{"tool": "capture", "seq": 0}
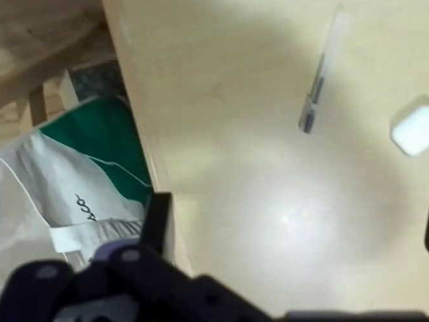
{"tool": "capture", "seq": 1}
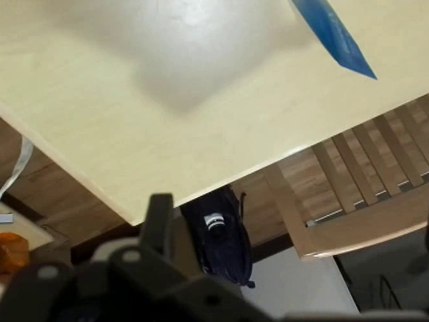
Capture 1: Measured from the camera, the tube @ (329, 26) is 43.2 cm away.
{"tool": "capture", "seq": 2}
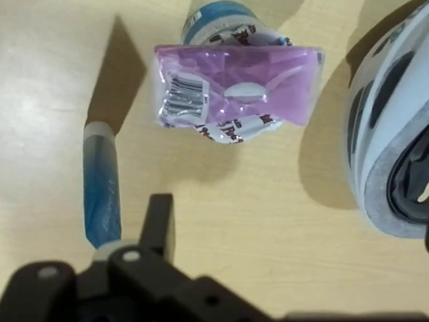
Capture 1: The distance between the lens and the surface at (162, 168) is 68.0 cm.
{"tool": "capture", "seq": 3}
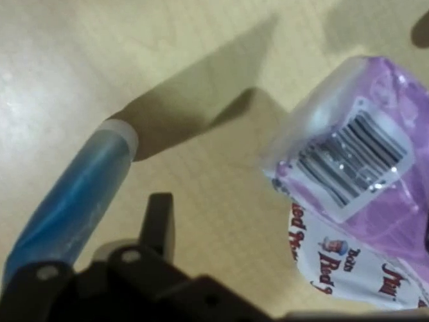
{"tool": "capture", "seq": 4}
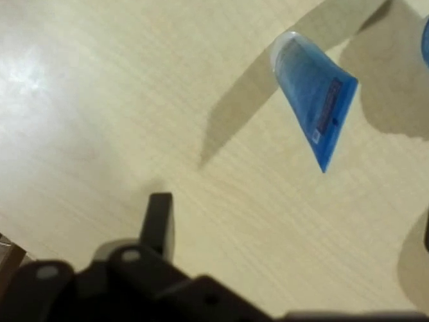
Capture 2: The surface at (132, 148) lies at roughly 46.3 cm from the camera.
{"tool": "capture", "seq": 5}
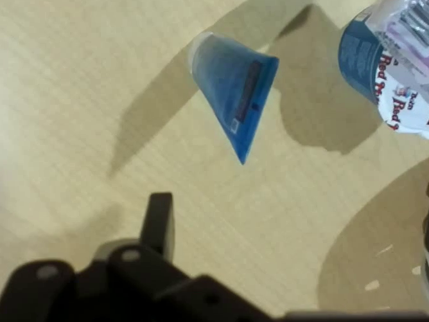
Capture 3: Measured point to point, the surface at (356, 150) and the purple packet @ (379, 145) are 0.8 cm apart.
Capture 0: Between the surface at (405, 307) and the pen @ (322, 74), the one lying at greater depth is the surface at (405, 307).
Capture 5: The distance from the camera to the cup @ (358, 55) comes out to 34.0 cm.
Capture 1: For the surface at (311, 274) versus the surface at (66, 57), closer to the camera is the surface at (66, 57).
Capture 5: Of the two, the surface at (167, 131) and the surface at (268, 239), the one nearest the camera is the surface at (167, 131).
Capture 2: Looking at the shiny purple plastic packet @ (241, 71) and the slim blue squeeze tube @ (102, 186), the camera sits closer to the shiny purple plastic packet.
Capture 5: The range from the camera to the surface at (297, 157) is 40.8 cm.
